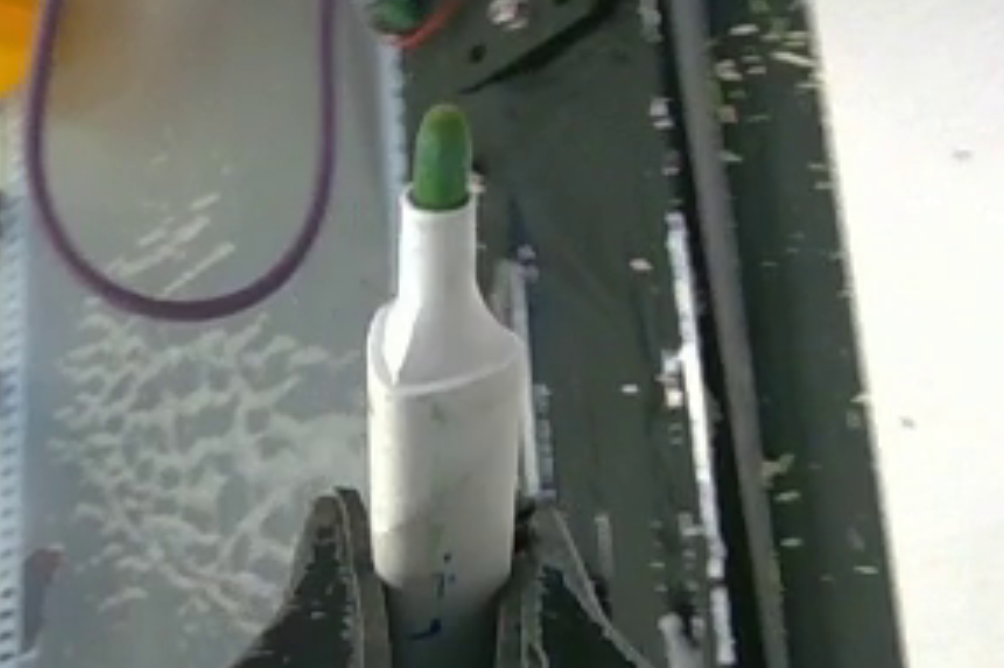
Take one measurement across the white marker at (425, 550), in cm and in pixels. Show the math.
True size ≈ 1.2 cm
Edge pixels: (376, 550), (512, 550)
Size in pixels = 512 - 376 = 136 px
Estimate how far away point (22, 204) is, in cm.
75.5
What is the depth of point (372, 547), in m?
0.121
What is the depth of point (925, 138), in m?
0.306
